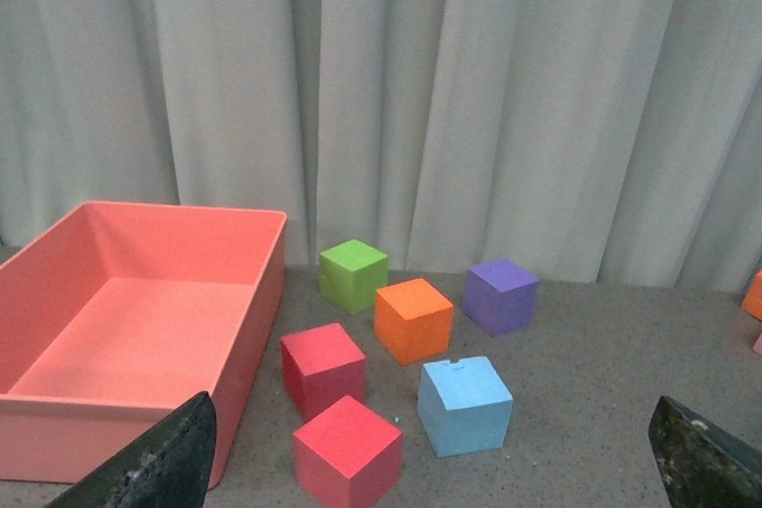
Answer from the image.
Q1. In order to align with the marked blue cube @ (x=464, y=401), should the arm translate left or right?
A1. Going by the photo, right.

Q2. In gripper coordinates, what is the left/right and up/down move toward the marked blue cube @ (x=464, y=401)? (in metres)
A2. Move 0.058 metres right and 0.203 metres down.

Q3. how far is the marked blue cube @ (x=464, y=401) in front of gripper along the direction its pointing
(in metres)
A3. Around 0.252 metres forward.

